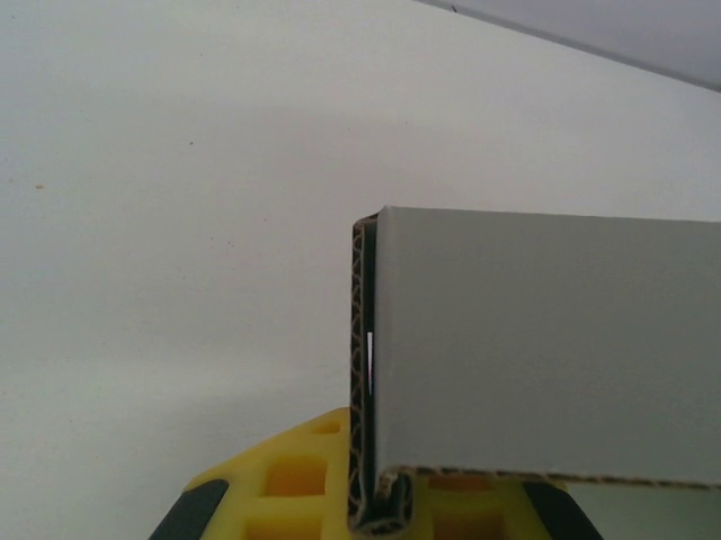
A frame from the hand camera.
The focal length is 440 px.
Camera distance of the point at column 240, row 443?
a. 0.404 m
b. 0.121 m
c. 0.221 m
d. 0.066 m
c
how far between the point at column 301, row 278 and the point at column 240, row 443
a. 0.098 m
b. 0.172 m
a
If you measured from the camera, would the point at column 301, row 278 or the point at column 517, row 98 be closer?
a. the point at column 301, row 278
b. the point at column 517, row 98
a
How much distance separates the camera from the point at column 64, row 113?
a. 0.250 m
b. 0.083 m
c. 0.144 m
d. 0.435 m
a
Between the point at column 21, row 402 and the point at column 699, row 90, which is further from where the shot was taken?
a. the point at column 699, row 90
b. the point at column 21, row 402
a
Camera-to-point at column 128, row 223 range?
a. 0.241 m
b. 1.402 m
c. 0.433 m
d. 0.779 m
a
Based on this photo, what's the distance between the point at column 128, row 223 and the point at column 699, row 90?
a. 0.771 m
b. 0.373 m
a
